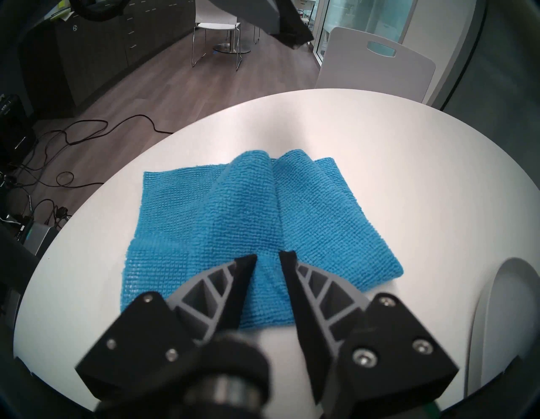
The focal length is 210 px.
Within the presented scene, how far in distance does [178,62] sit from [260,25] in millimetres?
3083

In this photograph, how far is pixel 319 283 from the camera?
0.094 meters

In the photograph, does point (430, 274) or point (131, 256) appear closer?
point (131, 256)

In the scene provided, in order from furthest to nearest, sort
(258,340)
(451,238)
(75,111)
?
(75,111)
(451,238)
(258,340)

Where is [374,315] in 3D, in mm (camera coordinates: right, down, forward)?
(36, 38, 64)

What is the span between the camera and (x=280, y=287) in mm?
114

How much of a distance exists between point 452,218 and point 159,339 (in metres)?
0.242

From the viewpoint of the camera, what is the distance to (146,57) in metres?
2.309

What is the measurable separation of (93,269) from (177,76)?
259.5 cm

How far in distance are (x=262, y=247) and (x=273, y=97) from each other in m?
0.227

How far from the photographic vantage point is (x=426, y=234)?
0.513 ft

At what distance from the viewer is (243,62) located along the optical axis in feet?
8.340

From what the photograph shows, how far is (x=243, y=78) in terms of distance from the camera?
2.203 meters

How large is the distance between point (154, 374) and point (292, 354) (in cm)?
7.6

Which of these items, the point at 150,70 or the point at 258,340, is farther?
the point at 150,70

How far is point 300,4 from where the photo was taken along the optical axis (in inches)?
125.56

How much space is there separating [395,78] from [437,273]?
0.866 meters

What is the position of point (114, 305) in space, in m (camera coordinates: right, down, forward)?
(-0.083, 0.055, 0.098)

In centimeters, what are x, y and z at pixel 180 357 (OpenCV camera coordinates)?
(-2.2, 3.9, 4.6)

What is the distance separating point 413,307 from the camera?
0.117 m

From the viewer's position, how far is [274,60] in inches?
109.83

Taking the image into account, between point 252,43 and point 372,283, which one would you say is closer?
point 372,283

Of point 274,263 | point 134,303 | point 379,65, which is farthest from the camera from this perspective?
point 379,65
